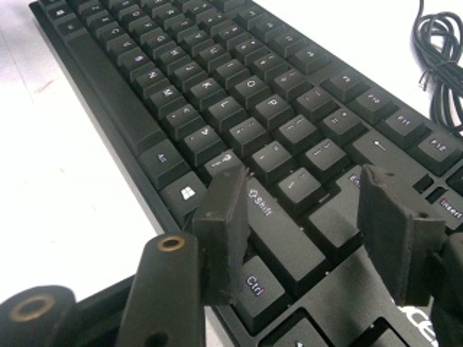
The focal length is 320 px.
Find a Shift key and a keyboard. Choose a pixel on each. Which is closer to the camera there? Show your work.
Shift key: pixel (294, 258), depth ~ 11.4 cm
Keyboard: pixel (216, 91), depth ~ 16.4 cm
Compare the depths: 11.4 < 16.4
Closer: Shift key
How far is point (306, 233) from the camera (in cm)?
12.4
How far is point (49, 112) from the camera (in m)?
0.189
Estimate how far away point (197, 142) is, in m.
0.145
